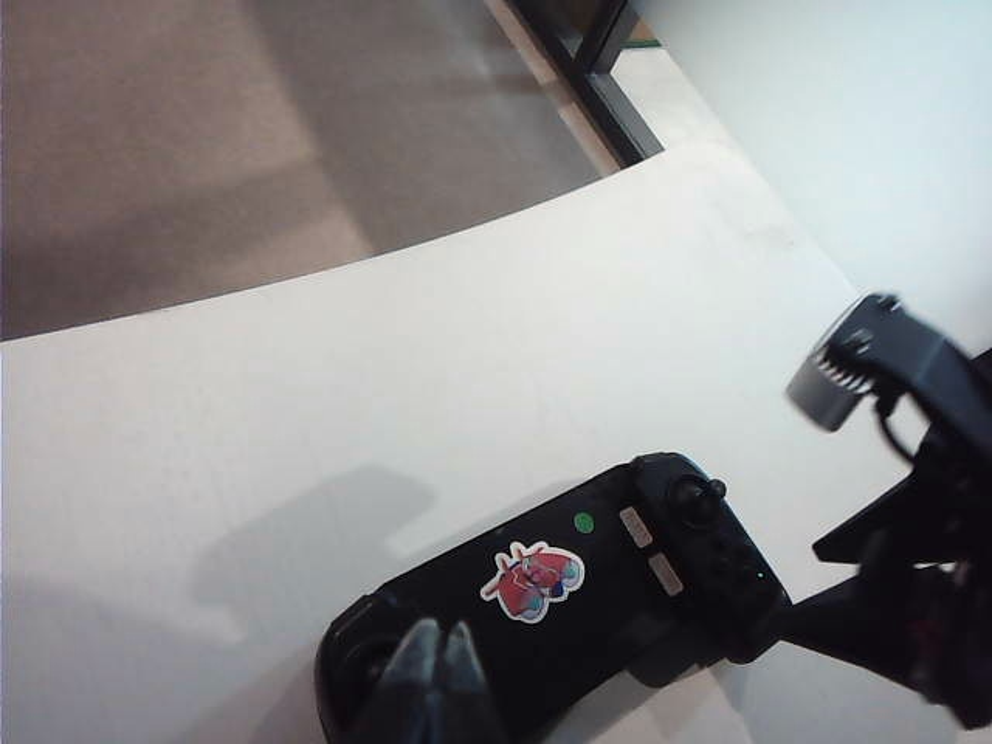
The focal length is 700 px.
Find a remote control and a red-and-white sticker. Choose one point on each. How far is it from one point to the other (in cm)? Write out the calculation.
Remote control: pixel (558, 622), depth: about 30.6 cm
Red-and-white sticker: pixel (535, 578), depth: about 31.3 cm
Difference in the image plane: about 1.9 cm
Depth difference = 31.3 - 30.6 = 0.7 cm
Distance = sqrt(difference in the image plane^2 + depth difference^2) = sqrt(1.9^2 + 0.7^2) = 2.0 cm
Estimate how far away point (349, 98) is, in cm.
150.9
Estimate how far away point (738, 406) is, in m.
0.454
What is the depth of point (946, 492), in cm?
25.2
